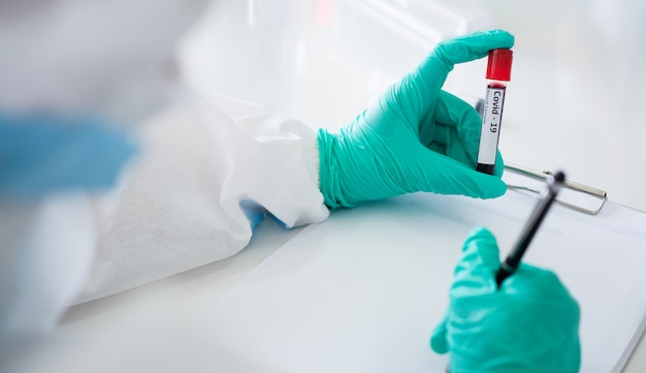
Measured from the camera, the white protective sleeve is fifty-five centimetres away.
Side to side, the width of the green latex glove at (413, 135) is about ten centimetres.
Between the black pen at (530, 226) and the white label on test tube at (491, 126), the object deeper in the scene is the white label on test tube.
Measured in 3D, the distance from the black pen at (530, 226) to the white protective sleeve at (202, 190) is twenty-three centimetres.
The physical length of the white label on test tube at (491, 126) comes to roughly five centimetres.
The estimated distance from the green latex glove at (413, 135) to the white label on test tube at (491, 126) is six centimetres.
